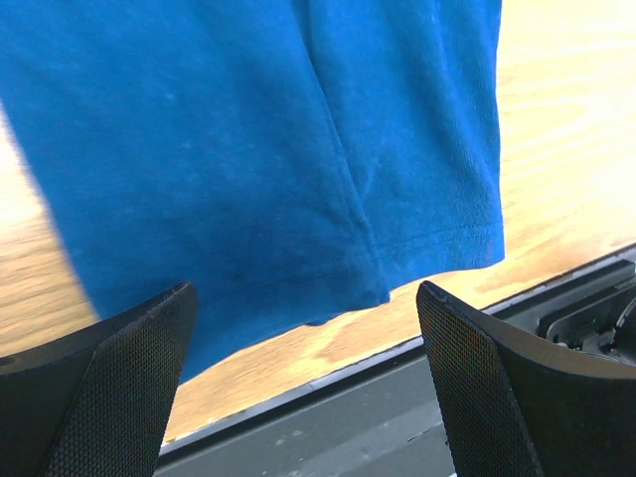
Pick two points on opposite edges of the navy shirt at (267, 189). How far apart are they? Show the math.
Real size ≈ 19.7 cm
Endpoints: (42, 189), (498, 189)
Size in the image = 498 - 42 = 456 px
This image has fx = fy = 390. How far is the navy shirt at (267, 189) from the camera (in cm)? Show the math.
Depth = focal length × real size / size in the image = 390 × 19.7 / 456 = 16.8 cm
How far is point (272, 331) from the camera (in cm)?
17.9
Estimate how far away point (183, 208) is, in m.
0.15
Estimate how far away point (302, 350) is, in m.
0.20
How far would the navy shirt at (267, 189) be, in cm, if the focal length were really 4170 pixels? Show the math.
Depth = focal length × real size / size in the image = 4170 × 19.7 / 456 = 180.2 cm
